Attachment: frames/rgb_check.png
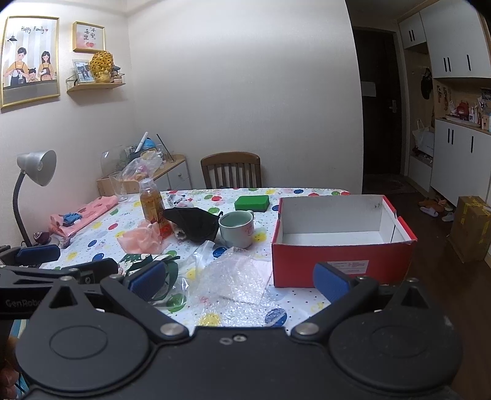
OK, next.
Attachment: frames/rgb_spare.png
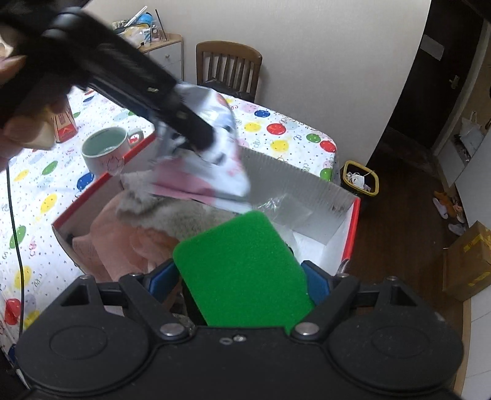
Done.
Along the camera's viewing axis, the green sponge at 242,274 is 4.9 inches out.
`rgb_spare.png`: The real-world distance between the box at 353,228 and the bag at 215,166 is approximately 5.7 inches.
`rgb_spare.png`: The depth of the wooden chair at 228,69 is 43.6 inches.
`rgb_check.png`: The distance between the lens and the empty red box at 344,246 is 13.4 inches.
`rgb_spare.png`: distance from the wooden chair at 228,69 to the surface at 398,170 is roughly 64.5 inches
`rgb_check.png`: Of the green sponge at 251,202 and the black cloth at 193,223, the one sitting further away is the green sponge.
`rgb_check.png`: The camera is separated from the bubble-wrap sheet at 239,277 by 18.1 inches.
